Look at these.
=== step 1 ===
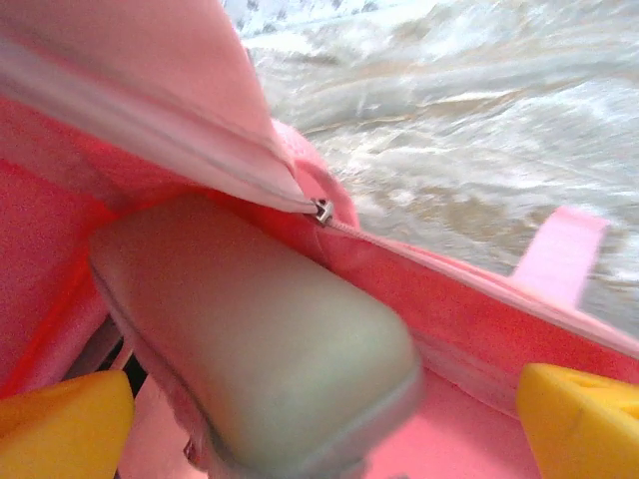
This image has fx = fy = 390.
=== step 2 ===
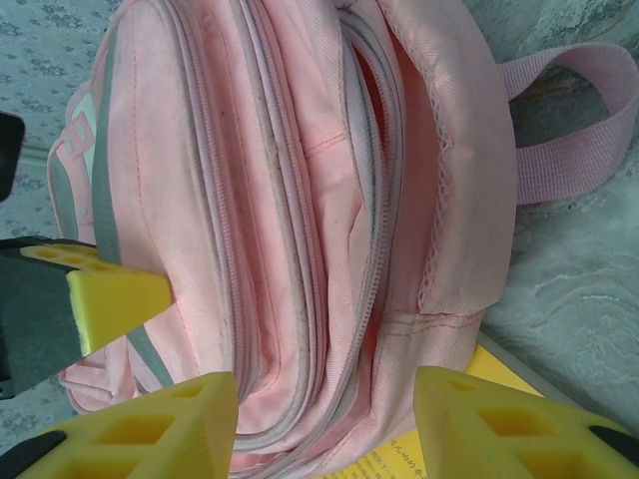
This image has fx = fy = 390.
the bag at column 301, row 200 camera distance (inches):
5.7
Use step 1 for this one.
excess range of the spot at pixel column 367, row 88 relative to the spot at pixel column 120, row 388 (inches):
9.3
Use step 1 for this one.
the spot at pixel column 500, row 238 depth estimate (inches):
9.4
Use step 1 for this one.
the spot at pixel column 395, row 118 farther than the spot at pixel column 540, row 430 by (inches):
8.5
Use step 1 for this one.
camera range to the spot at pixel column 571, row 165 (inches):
9.4
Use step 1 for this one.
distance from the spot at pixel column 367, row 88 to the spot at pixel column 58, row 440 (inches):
12.4
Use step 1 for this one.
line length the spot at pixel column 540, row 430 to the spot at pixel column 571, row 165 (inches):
8.2
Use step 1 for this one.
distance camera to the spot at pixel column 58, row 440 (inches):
2.7
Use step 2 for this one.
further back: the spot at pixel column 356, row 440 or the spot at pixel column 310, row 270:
spot at pixel column 356, row 440
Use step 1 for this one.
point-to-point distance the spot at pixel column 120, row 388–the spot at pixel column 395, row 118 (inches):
10.6
